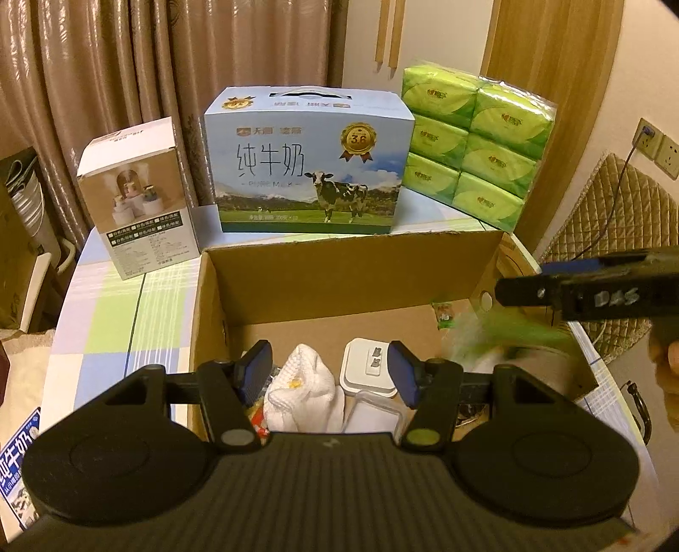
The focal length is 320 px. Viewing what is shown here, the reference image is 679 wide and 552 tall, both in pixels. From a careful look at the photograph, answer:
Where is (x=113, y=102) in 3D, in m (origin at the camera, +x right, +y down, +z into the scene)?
(-0.860, -0.661, 0.898)

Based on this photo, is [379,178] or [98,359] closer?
[98,359]

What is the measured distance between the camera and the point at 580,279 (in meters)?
0.125

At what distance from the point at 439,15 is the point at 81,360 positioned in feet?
2.986

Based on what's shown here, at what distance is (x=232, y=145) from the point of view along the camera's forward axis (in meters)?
0.381

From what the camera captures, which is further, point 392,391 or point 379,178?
point 379,178

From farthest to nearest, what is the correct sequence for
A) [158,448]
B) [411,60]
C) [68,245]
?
1. [68,245]
2. [411,60]
3. [158,448]

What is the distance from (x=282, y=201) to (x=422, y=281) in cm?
22.7

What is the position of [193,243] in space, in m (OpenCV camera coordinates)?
(-0.199, -0.040, 0.427)

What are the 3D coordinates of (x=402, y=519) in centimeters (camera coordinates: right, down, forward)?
(1.1, 4.0, 3.9)

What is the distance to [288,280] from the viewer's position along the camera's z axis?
12.87 inches

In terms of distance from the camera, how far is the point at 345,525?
38 millimetres

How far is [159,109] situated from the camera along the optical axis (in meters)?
1.004

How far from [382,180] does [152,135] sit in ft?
1.058

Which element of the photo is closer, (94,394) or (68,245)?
(94,394)

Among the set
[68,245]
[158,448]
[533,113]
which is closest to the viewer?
[158,448]

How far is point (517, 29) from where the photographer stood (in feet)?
1.280

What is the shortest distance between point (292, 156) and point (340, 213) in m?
0.120

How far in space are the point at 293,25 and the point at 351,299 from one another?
3.825 ft

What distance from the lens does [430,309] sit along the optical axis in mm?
410

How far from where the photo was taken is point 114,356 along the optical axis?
1.056 feet

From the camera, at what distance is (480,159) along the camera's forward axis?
1.583 feet

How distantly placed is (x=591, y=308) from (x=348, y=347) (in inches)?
10.18
